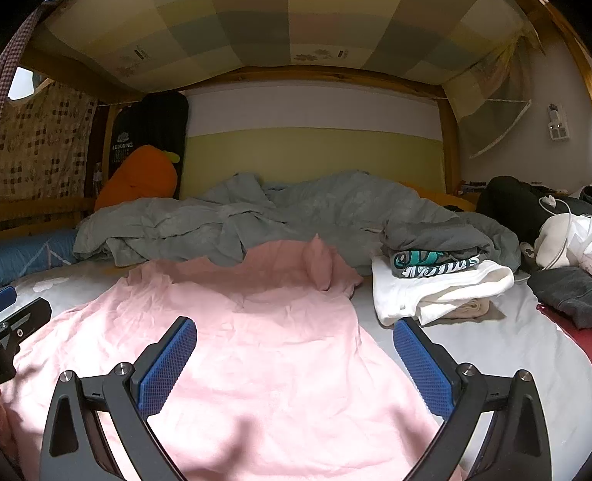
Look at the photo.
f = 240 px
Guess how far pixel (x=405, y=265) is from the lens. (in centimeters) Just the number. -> 31.8
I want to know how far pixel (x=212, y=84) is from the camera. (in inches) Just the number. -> 39.3
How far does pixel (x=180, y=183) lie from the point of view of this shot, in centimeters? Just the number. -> 110.5
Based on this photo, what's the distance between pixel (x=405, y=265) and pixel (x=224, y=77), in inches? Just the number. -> 48.0
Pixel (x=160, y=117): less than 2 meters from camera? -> yes
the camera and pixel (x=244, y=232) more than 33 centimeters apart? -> yes
